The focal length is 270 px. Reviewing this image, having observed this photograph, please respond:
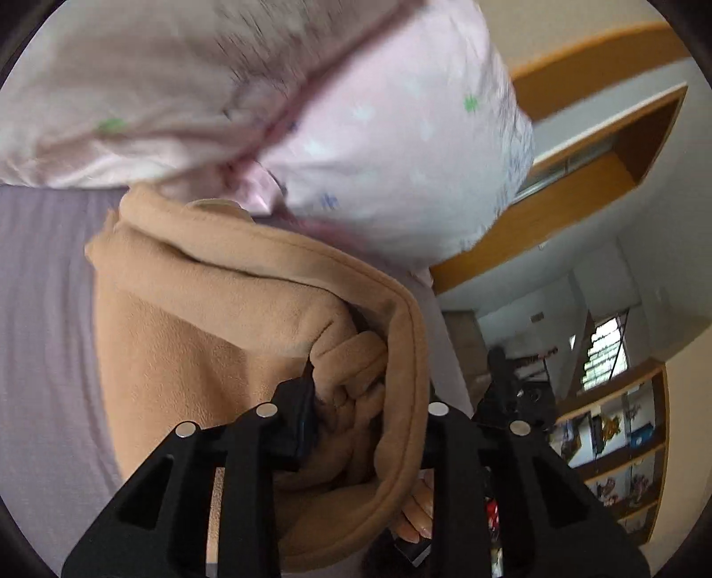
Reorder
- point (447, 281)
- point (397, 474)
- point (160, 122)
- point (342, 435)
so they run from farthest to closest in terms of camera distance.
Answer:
point (447, 281) > point (160, 122) > point (342, 435) > point (397, 474)

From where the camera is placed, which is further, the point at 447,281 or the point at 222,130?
the point at 447,281

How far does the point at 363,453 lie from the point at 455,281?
185.4 cm

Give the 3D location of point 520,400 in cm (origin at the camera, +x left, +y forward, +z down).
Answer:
(-12.0, 15.9, 7.9)

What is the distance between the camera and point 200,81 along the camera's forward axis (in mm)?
126

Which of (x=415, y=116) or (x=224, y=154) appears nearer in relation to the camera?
(x=224, y=154)

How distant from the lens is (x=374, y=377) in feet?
0.312

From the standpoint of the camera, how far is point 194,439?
0.060 metres

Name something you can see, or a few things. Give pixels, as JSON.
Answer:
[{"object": "tan fleece garment", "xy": [186, 338]}, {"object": "wooden bookshelf", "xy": [614, 436]}]

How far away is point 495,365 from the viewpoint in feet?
0.561

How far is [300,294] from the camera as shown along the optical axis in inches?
4.00

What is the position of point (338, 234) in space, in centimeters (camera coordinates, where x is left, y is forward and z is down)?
(2.2, 40.3, -8.3)

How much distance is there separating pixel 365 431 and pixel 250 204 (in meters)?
0.251

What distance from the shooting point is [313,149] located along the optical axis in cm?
24.9

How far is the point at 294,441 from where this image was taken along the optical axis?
0.223 feet

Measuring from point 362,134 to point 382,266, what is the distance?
0.916 feet

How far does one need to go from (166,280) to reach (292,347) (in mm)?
65

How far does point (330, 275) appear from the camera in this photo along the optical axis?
0.325 feet
